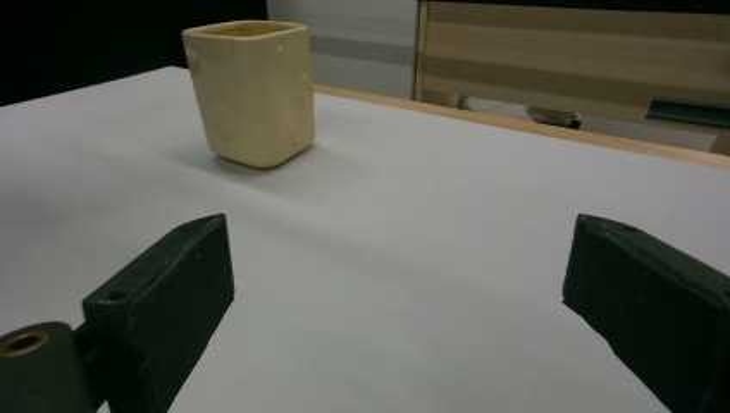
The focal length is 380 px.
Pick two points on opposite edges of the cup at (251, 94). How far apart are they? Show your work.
True size ≈ 9.6 cm
Endpoints: (196, 99), (311, 89)
Apparent size = √((311 − 196)² + (99 − 89)²) = 115 px
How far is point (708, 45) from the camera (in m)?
1.041
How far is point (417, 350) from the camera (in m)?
0.178
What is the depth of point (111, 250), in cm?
24.0
